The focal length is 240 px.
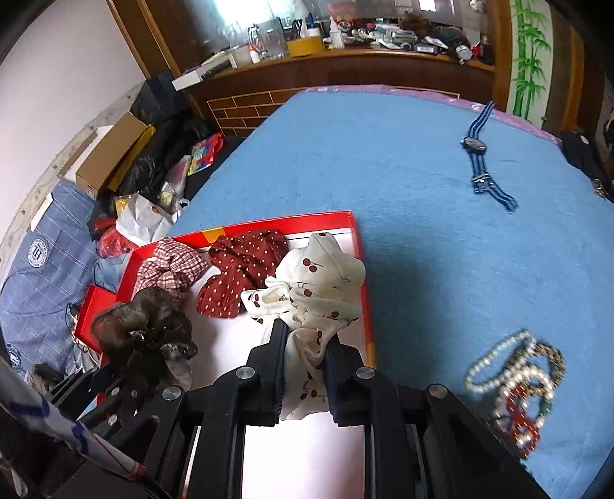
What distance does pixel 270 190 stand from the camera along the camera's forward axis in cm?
29.8

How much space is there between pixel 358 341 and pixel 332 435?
7.4cm

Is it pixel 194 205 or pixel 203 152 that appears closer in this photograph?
pixel 194 205

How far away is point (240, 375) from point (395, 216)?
21.4 centimetres

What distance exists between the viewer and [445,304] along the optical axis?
173 mm

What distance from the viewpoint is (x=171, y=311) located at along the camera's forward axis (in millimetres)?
155

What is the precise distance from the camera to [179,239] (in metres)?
0.235

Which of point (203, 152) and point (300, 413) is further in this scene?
point (203, 152)

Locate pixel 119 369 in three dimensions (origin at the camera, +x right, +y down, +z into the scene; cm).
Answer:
(-13.3, 8.3, 11.6)

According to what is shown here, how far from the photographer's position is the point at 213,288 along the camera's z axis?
0.578 ft

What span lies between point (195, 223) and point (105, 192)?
81.3 cm

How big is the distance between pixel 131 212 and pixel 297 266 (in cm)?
78.6

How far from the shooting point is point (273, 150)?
0.358 m

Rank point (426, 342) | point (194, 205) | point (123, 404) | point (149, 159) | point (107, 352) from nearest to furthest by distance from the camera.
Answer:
point (123, 404) < point (107, 352) < point (426, 342) < point (194, 205) < point (149, 159)

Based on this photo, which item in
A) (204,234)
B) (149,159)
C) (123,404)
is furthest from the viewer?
(149,159)

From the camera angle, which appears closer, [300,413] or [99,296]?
[300,413]

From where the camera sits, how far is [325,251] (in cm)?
11.2

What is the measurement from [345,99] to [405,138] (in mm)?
200

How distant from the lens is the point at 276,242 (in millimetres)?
204

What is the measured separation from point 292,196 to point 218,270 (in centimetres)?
12.4

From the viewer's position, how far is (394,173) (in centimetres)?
27.2

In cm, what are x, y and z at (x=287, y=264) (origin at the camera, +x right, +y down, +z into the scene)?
(-1.0, 0.8, 12.0)

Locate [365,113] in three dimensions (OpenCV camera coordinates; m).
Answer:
(0.106, -0.247, 0.377)
